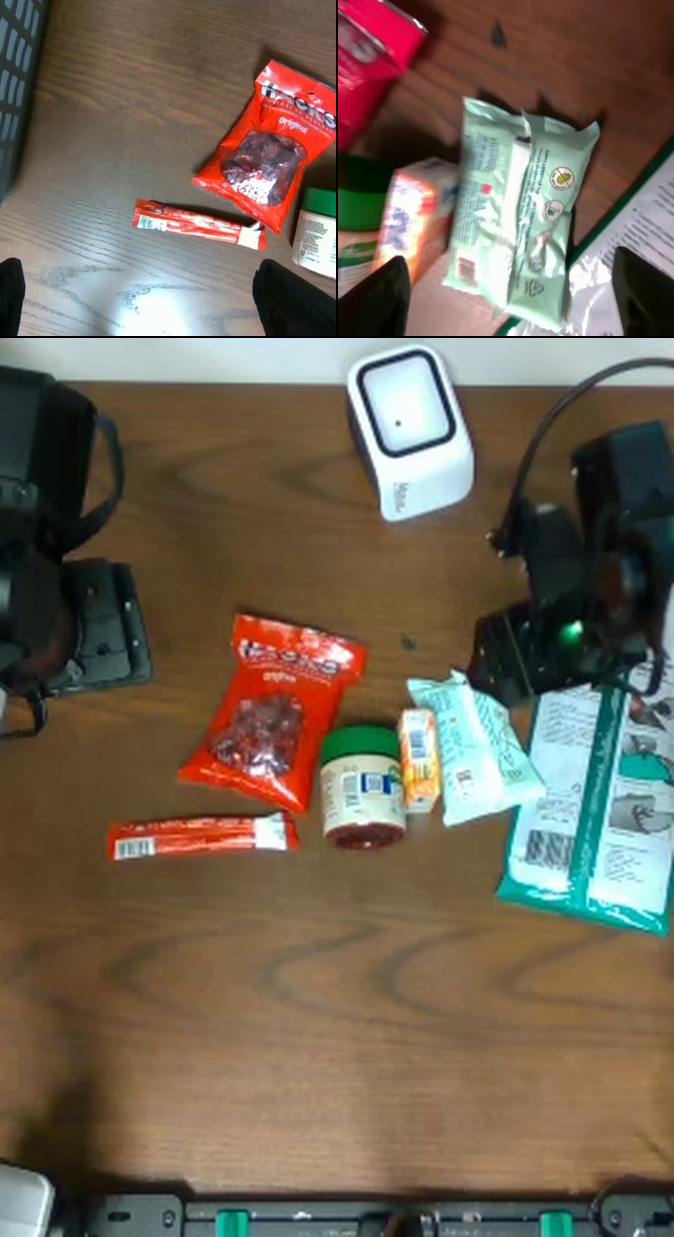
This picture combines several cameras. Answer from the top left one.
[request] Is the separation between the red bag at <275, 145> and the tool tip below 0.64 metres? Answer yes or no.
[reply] yes
